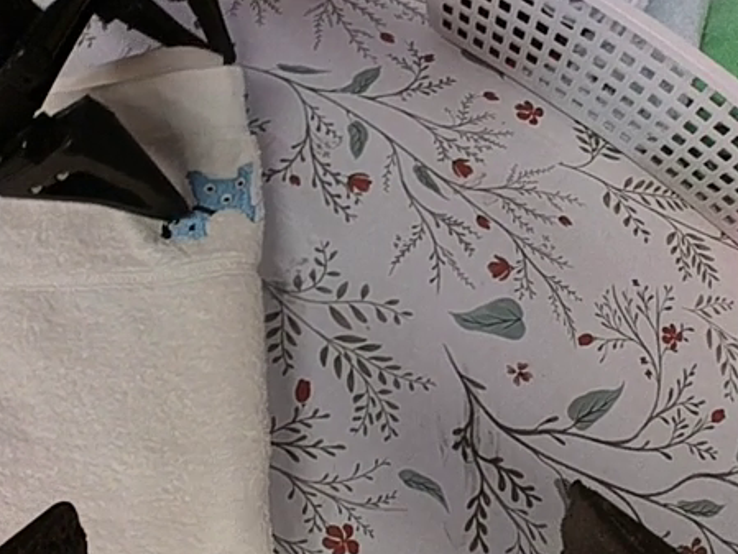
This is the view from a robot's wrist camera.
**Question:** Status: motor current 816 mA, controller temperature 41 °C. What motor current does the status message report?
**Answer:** 816 mA

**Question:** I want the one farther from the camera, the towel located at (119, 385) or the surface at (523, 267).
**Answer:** The surface at (523, 267).

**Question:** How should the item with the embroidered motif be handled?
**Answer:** Grip gently, avoiding pulling the stitching.

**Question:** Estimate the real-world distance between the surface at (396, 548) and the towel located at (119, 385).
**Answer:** 12.5 cm.

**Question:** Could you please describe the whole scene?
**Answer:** A pale surface printed with grey-green leaves, thin branches and small red flowers fills much of the view. A white cloth with blue embroidery lies on the left, with black gripper parts reaching over it from the upper left. Part of a white plastic container with rows of square holes is visible at the upper right, with some green and pale material beyond it.

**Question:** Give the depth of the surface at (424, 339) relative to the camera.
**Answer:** 23.7 cm.

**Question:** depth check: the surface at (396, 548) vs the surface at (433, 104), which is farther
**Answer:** The surface at (433, 104).

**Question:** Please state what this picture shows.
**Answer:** The picture shows a black gripper at a white cloth with a blue embroidered motif, lying on a floral-patterned surface beside a white perforated plastic basket.

